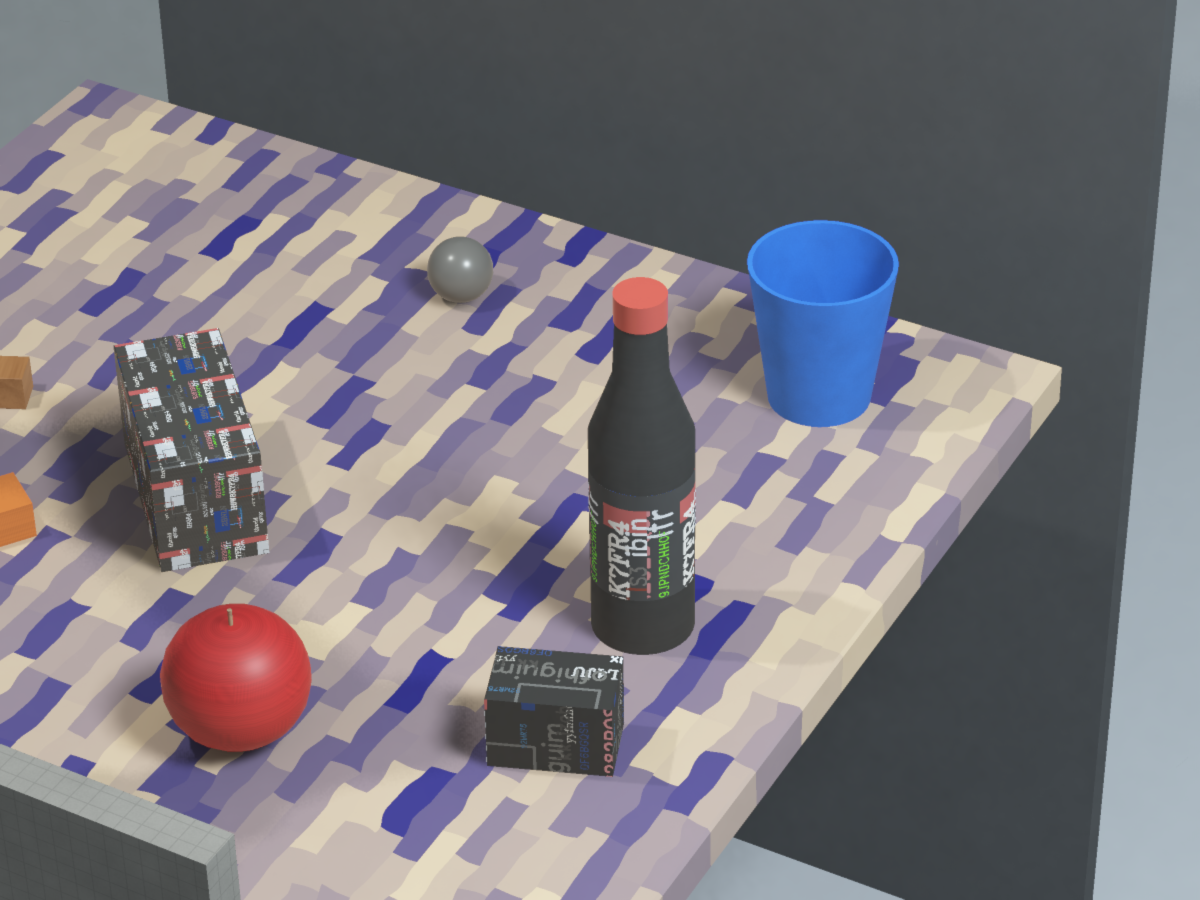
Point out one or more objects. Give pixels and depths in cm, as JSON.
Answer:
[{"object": "box", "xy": [554, 711], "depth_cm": 199.3}, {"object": "ball", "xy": [460, 269], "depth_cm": 235.0}]

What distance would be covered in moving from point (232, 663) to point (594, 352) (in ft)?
1.421

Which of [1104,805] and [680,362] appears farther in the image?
[1104,805]

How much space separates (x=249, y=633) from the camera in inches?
78.80

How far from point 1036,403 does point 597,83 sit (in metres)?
0.420

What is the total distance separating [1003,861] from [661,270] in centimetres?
60.0

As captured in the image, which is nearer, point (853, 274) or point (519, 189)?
point (853, 274)

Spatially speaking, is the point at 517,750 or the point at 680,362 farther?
the point at 680,362

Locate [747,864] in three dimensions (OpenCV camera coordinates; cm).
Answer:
(11.4, 32.1, 285.0)

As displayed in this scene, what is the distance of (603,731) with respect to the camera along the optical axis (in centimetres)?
199.6

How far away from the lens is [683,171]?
2.524 meters

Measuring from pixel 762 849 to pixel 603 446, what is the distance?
90.7cm

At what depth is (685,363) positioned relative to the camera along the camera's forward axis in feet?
7.620

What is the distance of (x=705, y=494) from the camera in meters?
2.216

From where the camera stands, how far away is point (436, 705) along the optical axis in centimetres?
206.6

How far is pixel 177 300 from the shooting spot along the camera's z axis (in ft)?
7.826

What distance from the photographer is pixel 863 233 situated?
225.9cm

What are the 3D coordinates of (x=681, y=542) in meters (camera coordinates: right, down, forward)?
(0.046, 0.052, 2.060)
